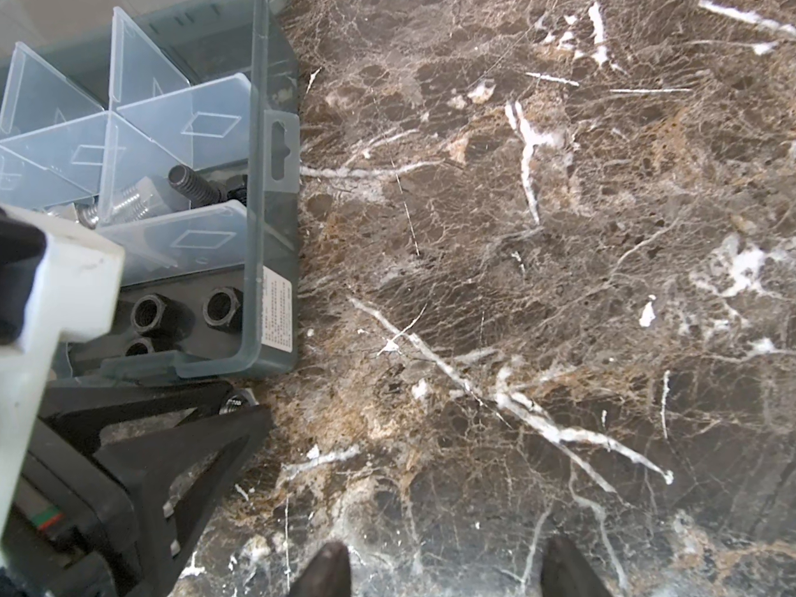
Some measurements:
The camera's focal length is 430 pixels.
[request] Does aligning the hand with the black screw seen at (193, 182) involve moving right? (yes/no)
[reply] no
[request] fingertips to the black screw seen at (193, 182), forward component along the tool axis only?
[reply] 17.4 cm
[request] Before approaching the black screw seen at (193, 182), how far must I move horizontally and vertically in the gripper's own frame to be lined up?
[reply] left 13.3 cm, up 4.5 cm
